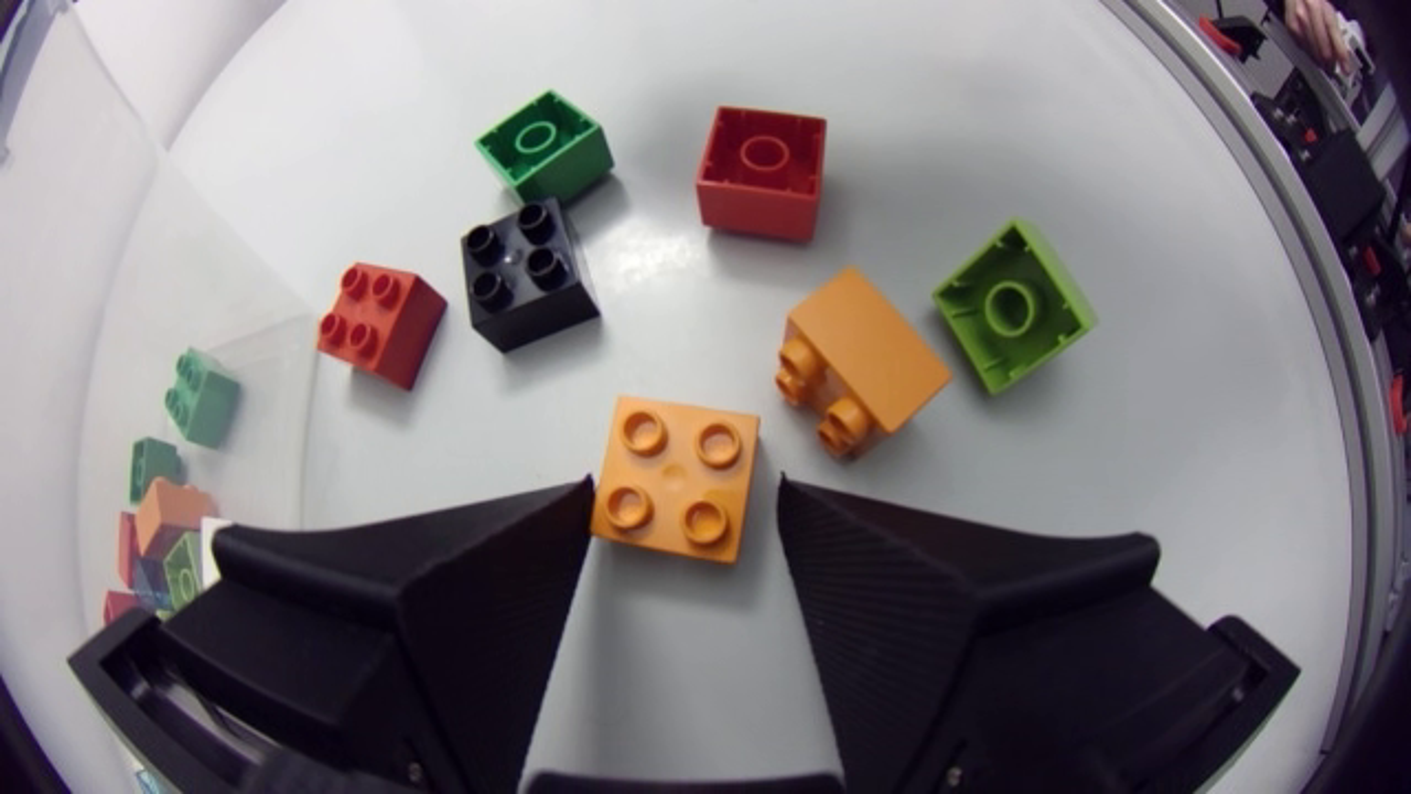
Work out how far the orange brick is from the camera's viewpoint. (in centimeters) Tell me briefly.
10.4 centimeters from the camera.

Edge to edge, how wide is the orange brick in centimeters? Tell me briefly.
Roughly 3.2 centimeters.

